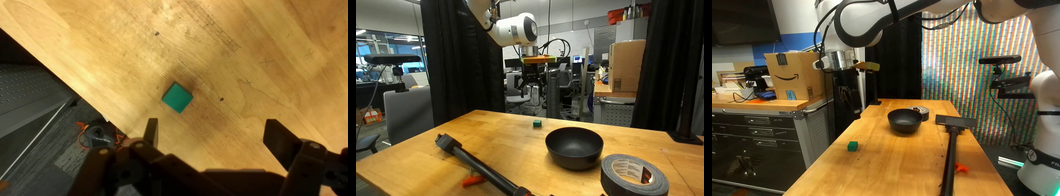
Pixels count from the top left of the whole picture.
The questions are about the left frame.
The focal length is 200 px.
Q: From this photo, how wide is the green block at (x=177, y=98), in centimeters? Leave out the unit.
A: 3.6
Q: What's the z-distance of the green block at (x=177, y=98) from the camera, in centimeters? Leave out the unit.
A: 28.3
